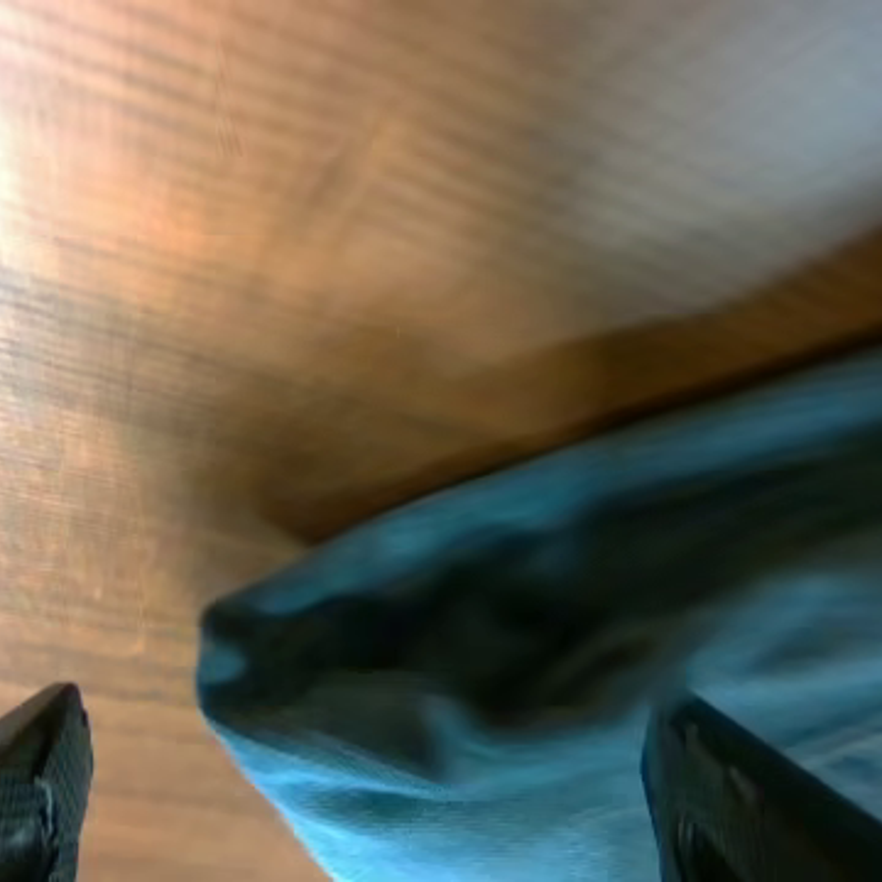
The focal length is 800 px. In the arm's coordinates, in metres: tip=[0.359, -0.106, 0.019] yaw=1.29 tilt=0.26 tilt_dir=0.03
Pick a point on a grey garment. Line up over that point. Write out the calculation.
Grey garment: pixel (853, 547)
Going straight down, the gripper lands at: (354, 554)
Error right in the image ≈ 0.077 m
Error up in the image ≈ -0.003 m
Image right, in the arm's axes = (cos(yaw), sin(yaw)) = (cos(1.29), sin(1.29)) = (0.277, 0.961)
Image up, in the arm's axes = (-sin(yaw), cos(yaw)) = (-0.961, 0.277)
Move = error right * image right + error up * image up = 0.077 * (0.277, 0.961) + (-0.003) * (-0.961, 0.277) = (0.024, 0.073) m
Goal = tip + move = (0.359, -0.106) + (0.024, 0.073) = (0.383, -0.033) m
Length of the move = sqrt(0.024^2 + 0.073^2) = 0.077 m
Already lined up (within 0.02 m)? 0.077 >= 0.02, so no
